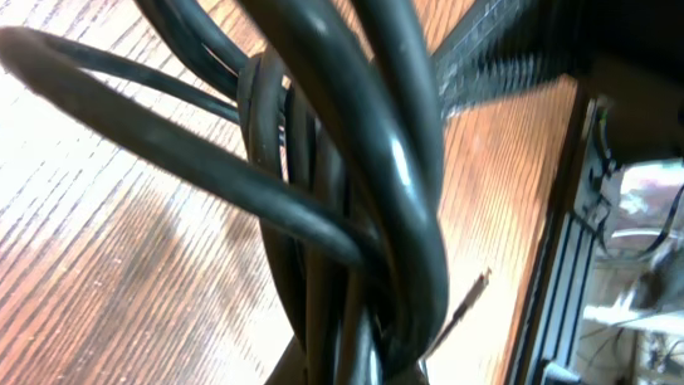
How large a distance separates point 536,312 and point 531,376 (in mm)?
51

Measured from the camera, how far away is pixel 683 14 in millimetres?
118

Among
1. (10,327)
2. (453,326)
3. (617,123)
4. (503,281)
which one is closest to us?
(10,327)

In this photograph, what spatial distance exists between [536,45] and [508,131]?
245mm

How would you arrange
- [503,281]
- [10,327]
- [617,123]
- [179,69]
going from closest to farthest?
[10,327], [179,69], [503,281], [617,123]

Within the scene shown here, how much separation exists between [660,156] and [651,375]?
7.903ft

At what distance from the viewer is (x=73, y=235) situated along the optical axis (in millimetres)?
194

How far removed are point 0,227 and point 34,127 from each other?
0.151 feet

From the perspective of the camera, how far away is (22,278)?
0.18 meters

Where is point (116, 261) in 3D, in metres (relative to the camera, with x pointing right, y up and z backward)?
(-0.109, -0.033, -0.202)

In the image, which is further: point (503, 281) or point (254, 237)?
point (503, 281)

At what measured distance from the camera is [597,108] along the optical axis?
1.308 ft

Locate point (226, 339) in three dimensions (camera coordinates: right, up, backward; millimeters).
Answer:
(-62, -79, -225)

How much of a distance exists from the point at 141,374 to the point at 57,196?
0.307 feet

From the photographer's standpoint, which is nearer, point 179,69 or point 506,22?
point 506,22

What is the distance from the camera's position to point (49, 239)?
18.9 cm

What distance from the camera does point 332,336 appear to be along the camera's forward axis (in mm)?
70

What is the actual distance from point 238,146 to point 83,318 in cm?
11.3

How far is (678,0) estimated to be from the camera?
0.12 meters

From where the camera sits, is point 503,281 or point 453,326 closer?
point 453,326

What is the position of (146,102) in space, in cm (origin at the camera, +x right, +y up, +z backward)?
(-10.2, 4.7, -21.6)

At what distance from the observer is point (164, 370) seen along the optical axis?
0.684ft

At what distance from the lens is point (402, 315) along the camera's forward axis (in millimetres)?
68
